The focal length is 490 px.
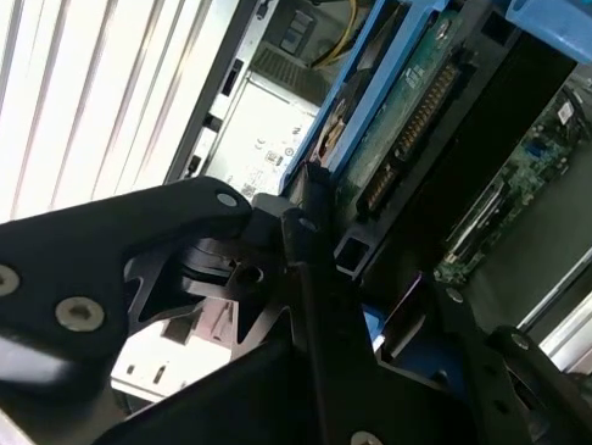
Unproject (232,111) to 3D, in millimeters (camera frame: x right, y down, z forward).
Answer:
(-46, -80, 357)

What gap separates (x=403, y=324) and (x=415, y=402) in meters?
0.04

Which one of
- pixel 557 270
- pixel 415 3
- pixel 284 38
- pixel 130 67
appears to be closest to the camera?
pixel 415 3

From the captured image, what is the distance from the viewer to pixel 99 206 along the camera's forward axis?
0.297 ft

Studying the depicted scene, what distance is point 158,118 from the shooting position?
1.744ft

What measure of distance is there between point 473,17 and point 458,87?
0.055 ft

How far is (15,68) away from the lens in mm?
515

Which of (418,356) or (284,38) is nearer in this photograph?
(418,356)

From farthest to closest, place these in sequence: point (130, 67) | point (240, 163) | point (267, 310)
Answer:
point (130, 67) > point (240, 163) > point (267, 310)

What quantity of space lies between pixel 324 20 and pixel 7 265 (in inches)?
17.64

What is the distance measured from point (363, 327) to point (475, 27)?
0.07m

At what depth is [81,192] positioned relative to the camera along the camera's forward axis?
576mm

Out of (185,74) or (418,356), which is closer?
(418,356)

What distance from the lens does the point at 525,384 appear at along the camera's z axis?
0.10 meters

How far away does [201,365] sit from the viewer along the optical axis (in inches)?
27.45

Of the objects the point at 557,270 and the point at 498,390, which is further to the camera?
the point at 557,270

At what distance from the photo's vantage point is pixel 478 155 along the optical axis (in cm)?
11.8

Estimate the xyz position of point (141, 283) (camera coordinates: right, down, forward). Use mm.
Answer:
(-30, 12, 96)

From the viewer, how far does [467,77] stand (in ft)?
0.37

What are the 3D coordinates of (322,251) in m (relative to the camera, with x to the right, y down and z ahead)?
(0.006, 0.007, 0.107)

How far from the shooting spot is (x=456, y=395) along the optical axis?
0.287 ft

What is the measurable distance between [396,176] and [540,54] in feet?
0.14
